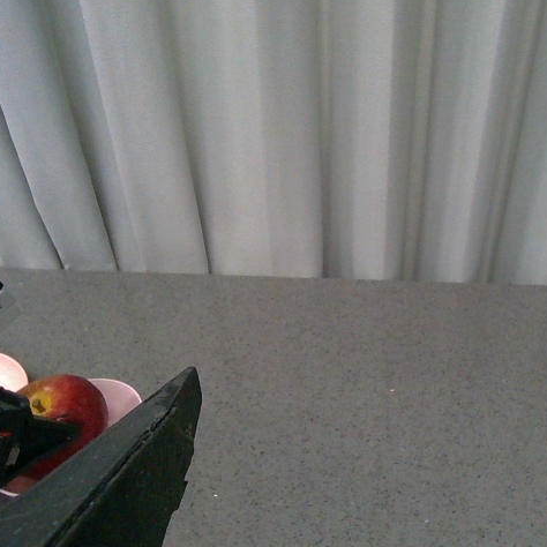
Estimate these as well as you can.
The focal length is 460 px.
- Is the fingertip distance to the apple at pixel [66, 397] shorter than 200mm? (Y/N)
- N.
